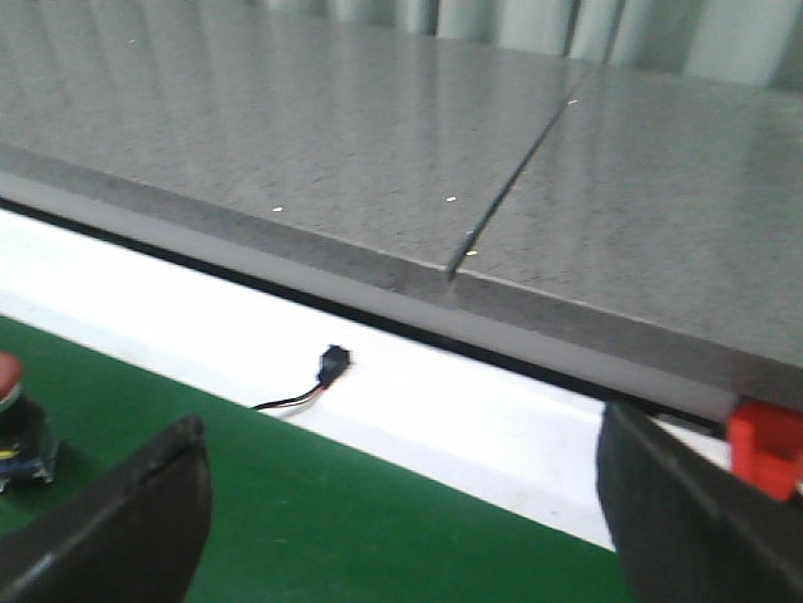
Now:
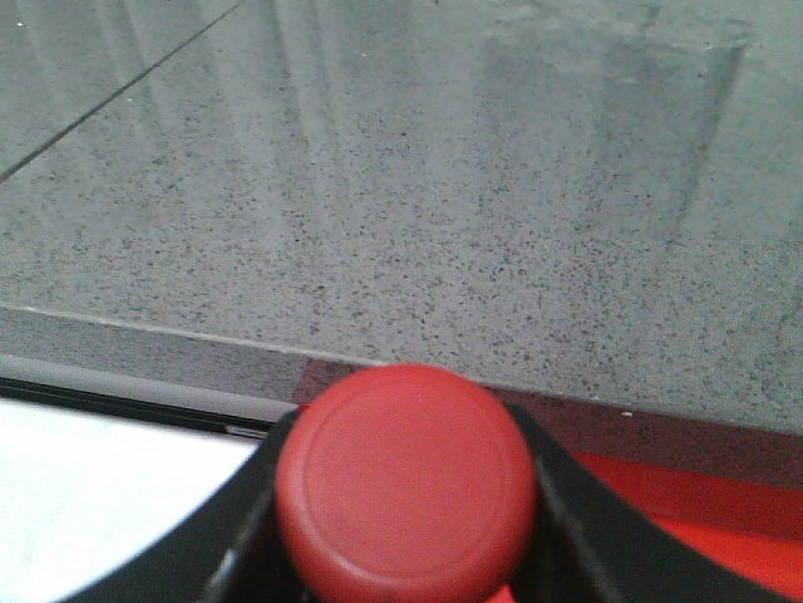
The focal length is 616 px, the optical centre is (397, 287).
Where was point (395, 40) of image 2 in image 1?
[733, 138]
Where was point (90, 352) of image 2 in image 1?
[605, 339]
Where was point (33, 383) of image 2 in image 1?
[504, 356]
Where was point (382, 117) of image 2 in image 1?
[758, 201]
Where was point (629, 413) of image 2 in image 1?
out of view
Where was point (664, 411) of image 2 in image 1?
out of view
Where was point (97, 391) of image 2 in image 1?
[554, 370]
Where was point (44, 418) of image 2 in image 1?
[517, 382]
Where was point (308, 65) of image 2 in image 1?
[670, 151]
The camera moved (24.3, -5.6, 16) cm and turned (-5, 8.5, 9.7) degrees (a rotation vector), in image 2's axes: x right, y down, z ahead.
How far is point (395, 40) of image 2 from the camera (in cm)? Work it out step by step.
In image 1: (733, 138)
Lens distortion: small
With the camera's turn undone = (733, 138) rotated by (5, -8.5, -9.7) degrees = (598, 46)
Parallax in x = 598 − 395 = 203 px
Pixels from centre = 598 − 397 = 201 px
Depth = (focal length × move right − pixels from centre × move ahead) / parallax = (616 × 24.3 − 201 × 16) / 203 = (14968.8 − 3216) / 203 = 11752.8 / 203 = 57.9 cm
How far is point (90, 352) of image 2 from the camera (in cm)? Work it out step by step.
In image 1: (605, 339)
Lens distortion: small
With the camera's turn undone = (605, 339) rotated by (5, -8.5, -9.7) degrees = (509, 258)
Parallax in x = 509 − 90 = 419 px
Pixels from centre = 509 − 397 = 112 px
Depth = (focal length × move right − pixels from centre × move ahead) / parallax = (616 × 24.3 − 112 × 16) / 419 = (14968.8 − 1792) / 419 = 13176.8 / 419 = 31.4 cm
